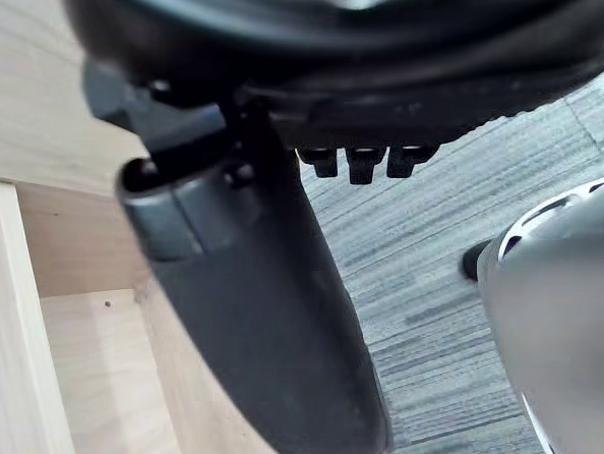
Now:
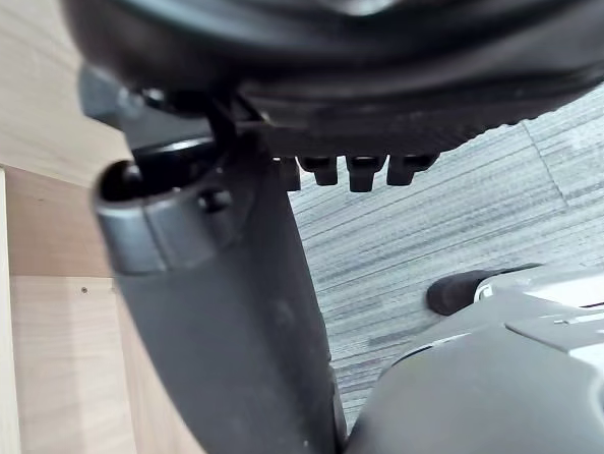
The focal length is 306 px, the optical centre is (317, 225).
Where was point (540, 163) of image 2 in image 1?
[568, 111]
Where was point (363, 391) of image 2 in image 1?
[406, 371]
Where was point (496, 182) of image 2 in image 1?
[523, 138]
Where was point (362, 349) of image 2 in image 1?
[400, 329]
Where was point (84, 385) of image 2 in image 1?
[123, 398]
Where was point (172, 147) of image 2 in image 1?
moved
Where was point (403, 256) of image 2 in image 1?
[431, 228]
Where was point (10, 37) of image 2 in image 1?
[3, 30]
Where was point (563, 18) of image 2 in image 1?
on the gripper
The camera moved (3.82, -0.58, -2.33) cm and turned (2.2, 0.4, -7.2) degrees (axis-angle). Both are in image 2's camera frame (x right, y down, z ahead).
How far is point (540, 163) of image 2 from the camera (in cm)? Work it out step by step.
Match in image 1: (568, 111)
Lens distortion: small
With the camera's turn undone = (568, 111) rotated by (-2.2, -0.4, 7.2) degrees = (573, 156)
Disparity in x = 573 - 540 = 33 px
Pixels from centre = 573 - 317 = 256 px
Depth = (focal length × move right - pixels from centre × move ahead) / disparity = (306 × 3.82 - 256 × (-2.33)) / 33 = (1168.92 - (-596.48)) / 33 = 1765.4 / 33 = 53.5 cm
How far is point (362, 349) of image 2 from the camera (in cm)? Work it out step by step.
Match in image 1: (400, 329)
Lens distortion: small
With the camera's turn undone = (400, 329) rotated by (-2.2, -0.4, 7.2) degrees = (384, 352)
Disparity in x = 384 - 362 = 22 px
Pixels from centre = 384 - 317 = 67 px
Depth = (focal length × move right - pixels from centre × move ahead) / disparity = (306 × 3.82 - 67 × (-2.33)) / 22 = (1168.92 - (-156.11)) / 22 = 1325.03 / 22 = 60.2 cm
